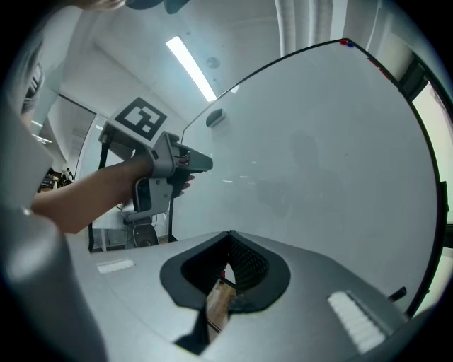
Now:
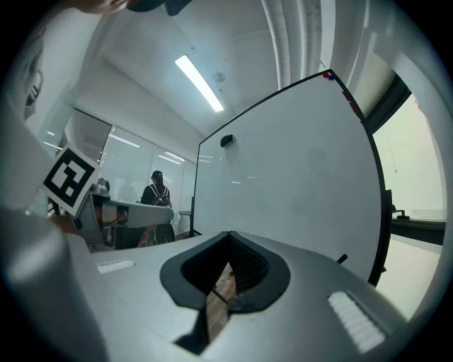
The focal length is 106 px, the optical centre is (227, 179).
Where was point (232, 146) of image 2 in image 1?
[221, 125]
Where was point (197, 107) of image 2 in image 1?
[188, 98]
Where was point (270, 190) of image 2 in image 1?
[282, 184]
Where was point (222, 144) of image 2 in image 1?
[208, 123]
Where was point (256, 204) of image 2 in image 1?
[256, 207]
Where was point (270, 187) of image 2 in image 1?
[282, 179]
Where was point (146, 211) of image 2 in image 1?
moved
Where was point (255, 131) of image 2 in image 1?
[255, 100]
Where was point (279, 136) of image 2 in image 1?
[292, 102]
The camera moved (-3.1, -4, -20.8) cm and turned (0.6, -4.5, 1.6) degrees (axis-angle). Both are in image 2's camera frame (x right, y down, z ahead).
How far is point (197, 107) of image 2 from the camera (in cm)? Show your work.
Match in image 1: (188, 98)
Lens distortion: too large to triangulate
Estimated depth ≈ 240.6 cm
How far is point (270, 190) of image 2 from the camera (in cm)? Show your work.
Match in image 1: (282, 184)
Lens distortion: small
With the camera's turn undone = (282, 184) rotated by (-0.6, 4.5, -1.6) degrees = (293, 184)
Parallax in x = 293 - 270 = 23 px
Pixels from centre = 293 - 227 = 66 px
Depth = (focal length * move right - pixels from centre * move ahead) / parallax = (106 * (-3.1) - 66 * (-20.8)) / 23 = (-328.6 - (-1372.8)) / 23 = 1044.2 / 23 = 45.4 cm
